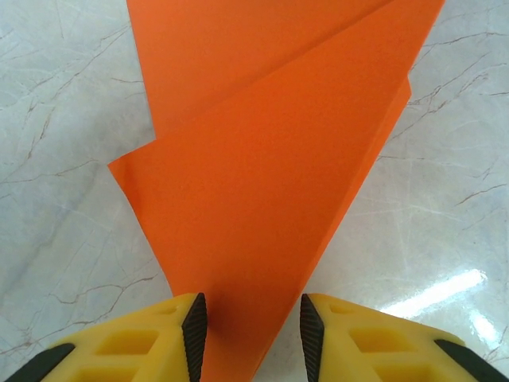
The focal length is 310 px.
Relative to the gripper's current aim, how far over and up or down is the orange paper sheet seen at x=242, y=192?
Options: 0.1 in left; 1.0 in down | 0.1 in left; 1.0 in up

0.1 in left; 1.0 in up

What distance is the orange paper sheet seen at x=242, y=192 from the camera at?
Options: 8.6 in | 4.1 in | 18.0 in

4.1 in

